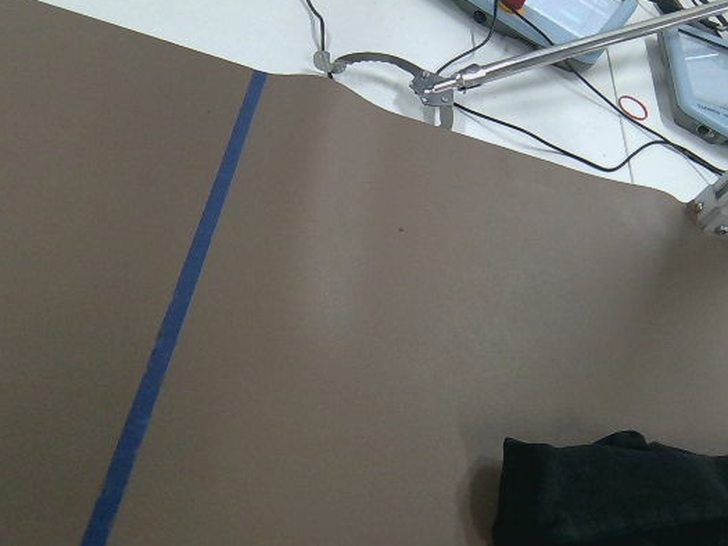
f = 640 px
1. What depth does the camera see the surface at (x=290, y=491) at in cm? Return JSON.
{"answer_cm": 31.3}
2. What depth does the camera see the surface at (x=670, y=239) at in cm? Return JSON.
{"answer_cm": 50.8}
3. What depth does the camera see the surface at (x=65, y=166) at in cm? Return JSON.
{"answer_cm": 38.9}
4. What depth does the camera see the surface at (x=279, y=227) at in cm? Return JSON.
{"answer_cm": 40.6}
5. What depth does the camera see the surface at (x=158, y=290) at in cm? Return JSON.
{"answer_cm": 35.8}
